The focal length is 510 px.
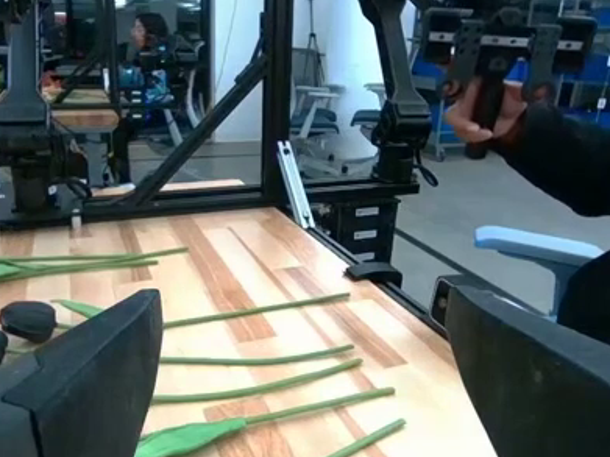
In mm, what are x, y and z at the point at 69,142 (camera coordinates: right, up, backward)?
(-341, 124, -702)

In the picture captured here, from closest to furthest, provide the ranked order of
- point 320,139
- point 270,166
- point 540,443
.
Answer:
point 540,443 → point 270,166 → point 320,139

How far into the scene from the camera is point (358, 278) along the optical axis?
2.020ft

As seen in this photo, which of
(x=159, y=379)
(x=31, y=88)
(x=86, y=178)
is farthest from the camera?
(x=86, y=178)

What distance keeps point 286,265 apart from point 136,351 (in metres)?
0.56

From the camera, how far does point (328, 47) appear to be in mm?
4033

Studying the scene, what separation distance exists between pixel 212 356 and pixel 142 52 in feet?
12.06

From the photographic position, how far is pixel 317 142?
11.930 feet

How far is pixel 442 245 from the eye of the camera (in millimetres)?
2966

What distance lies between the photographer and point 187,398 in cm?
39.6

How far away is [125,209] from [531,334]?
2.536 feet

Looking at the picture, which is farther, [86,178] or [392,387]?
[86,178]

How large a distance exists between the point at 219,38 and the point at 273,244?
4111 millimetres

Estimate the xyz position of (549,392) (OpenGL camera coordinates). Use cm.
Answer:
(3.6, -2.4, -7.7)

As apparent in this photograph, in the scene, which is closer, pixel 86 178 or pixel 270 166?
pixel 86 178

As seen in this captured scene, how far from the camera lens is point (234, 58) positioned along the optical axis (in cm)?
444.4

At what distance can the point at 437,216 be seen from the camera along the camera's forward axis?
135.81 inches

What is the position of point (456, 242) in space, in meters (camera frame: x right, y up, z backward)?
(0.873, -0.081, -3.024)

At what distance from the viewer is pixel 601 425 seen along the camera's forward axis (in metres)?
0.07

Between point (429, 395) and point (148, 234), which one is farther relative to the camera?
point (148, 234)

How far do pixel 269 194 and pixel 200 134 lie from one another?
159 millimetres

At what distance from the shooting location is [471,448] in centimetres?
36.5
